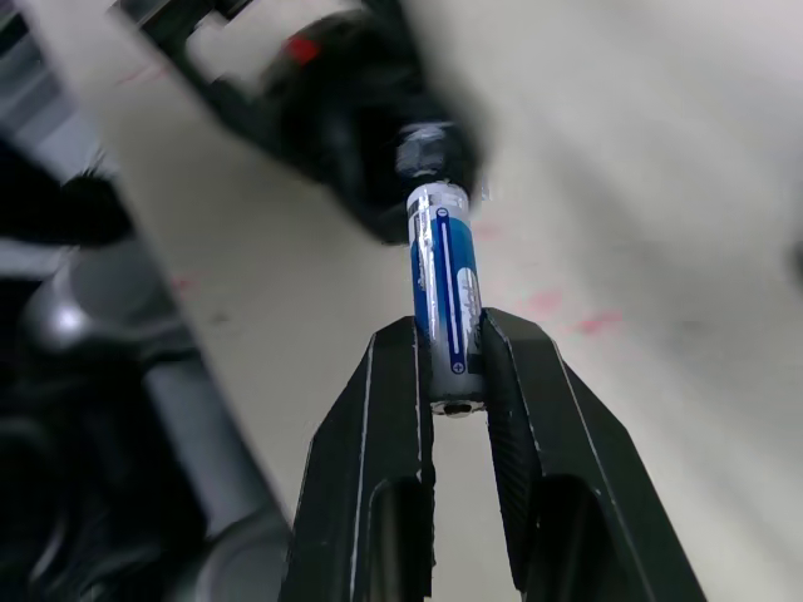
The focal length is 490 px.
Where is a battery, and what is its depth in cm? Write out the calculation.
Position in the image: (443, 281)
Edge pixels: (414, 299), (478, 294)
Span in pixels = sqrt((478 - 414)^2 + (299 - 294)^2) = 64 px
Actual span: about 1.3 cm
Distance = focal length * actual span / span in pixels = 490 * 1.3 / 64 = 10.0 cm
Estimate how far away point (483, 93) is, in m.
0.205
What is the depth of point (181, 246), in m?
0.222
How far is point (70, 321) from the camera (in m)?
0.360
